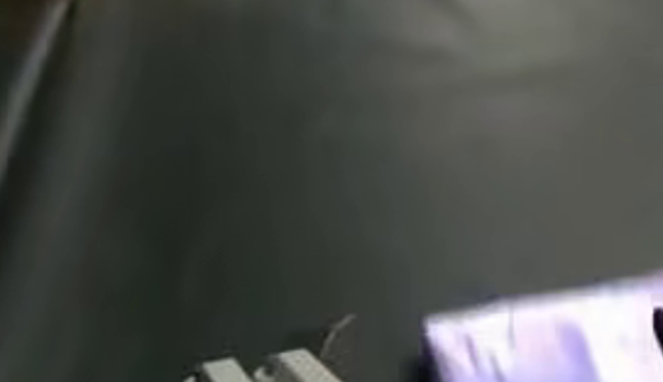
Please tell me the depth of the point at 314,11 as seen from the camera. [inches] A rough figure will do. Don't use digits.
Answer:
twenty inches
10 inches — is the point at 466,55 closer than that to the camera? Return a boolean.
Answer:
false
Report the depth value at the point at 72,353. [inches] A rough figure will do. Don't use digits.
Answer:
thirteen inches
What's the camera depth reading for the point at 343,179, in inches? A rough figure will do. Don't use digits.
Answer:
fifteen inches
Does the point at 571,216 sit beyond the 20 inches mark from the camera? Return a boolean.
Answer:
false
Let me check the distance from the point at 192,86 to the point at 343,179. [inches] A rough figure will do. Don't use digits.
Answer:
five inches
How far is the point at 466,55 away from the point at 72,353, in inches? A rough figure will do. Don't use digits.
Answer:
ten inches
